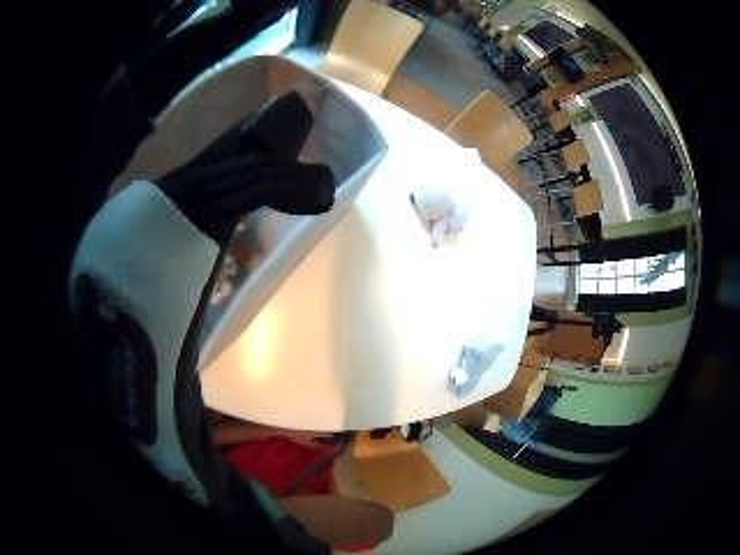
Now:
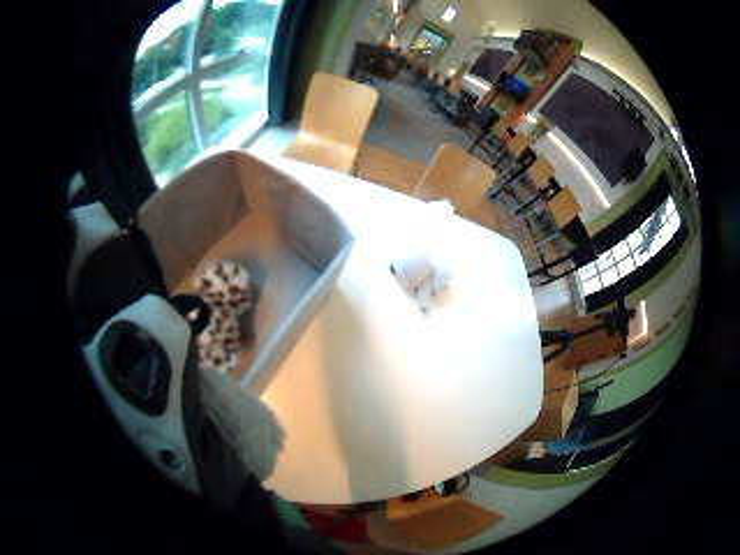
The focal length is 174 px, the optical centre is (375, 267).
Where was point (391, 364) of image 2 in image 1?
[396, 287]
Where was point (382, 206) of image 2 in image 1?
[413, 134]
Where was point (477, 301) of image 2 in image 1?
[485, 252]
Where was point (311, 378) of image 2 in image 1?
[319, 289]
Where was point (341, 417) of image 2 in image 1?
[341, 331]
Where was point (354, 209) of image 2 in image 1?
[383, 131]
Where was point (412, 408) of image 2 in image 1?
[407, 334]
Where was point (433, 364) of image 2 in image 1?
[433, 297]
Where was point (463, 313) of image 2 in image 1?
[470, 258]
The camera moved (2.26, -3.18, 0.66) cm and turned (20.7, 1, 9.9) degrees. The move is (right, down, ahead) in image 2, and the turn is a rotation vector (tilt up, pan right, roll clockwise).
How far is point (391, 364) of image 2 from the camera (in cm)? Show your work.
In image 1: (396, 287)
Lens distortion: too large to triangulate
Estimated depth ~ 30.6 cm
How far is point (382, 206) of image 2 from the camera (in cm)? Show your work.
In image 1: (413, 134)
Lens distortion: too large to triangulate
Estimated depth ~ 47.8 cm
